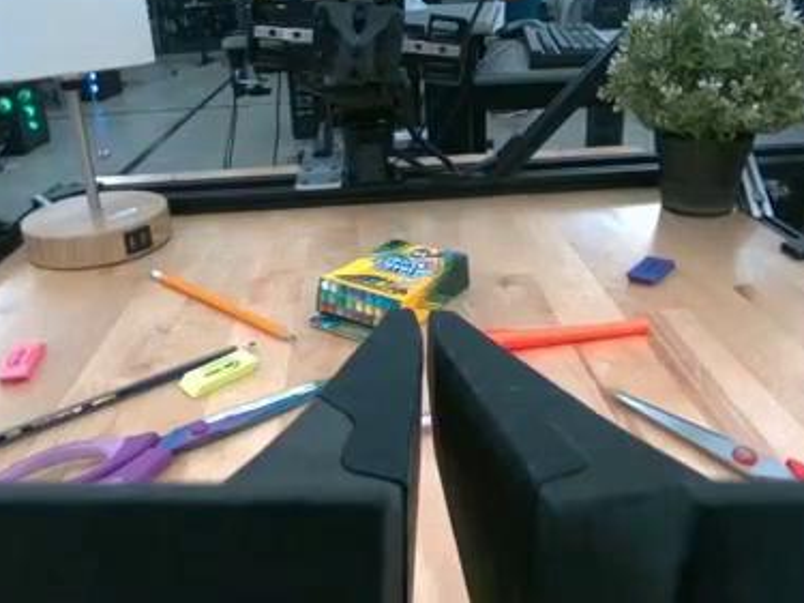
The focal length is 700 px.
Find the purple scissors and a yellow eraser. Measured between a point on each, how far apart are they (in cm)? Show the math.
Purple scissors: at (134, 456), depth ≈ 36.5 cm
Yellow eraser: at (224, 370), depth ≈ 44.7 cm
Difference across the image ≈ 4.3 cm
Depth difference = 44.7 − 36.5 = 8.2 cm
Total distance = √(difference across the image² + depth difference²) = √(4.3² + 8.2²) = 9.3 cm
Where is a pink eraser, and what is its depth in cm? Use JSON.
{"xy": [24, 357], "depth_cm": 47.4}
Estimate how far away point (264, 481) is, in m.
0.058
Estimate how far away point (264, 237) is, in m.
0.685
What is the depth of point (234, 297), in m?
0.560
